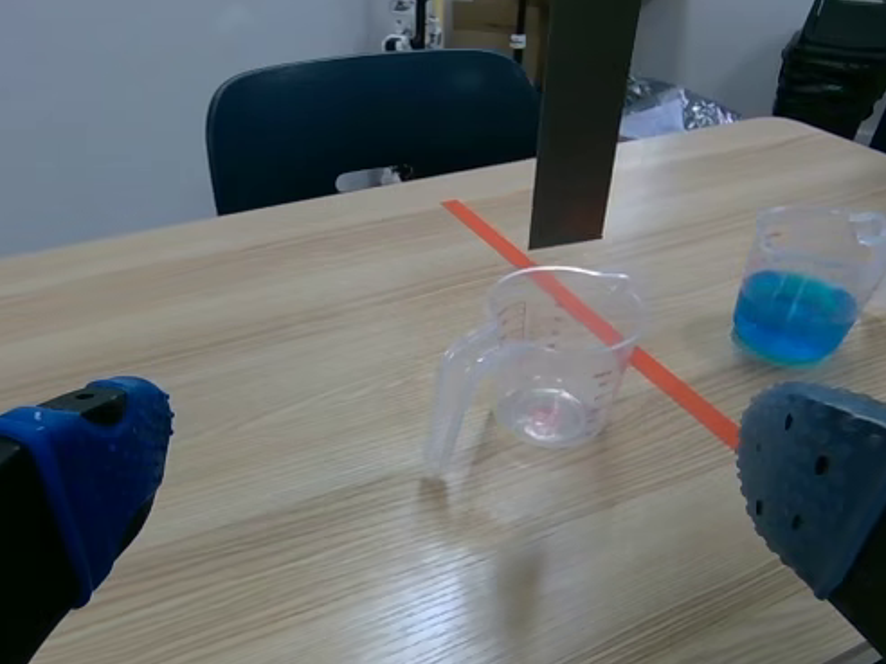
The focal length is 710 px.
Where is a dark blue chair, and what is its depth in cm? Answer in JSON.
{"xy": [366, 128], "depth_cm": 82.4}
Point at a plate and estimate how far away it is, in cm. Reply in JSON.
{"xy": [580, 103], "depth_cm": 32.6}
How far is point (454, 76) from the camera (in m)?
0.840
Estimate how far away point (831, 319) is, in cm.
47.3
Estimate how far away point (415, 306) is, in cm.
56.7
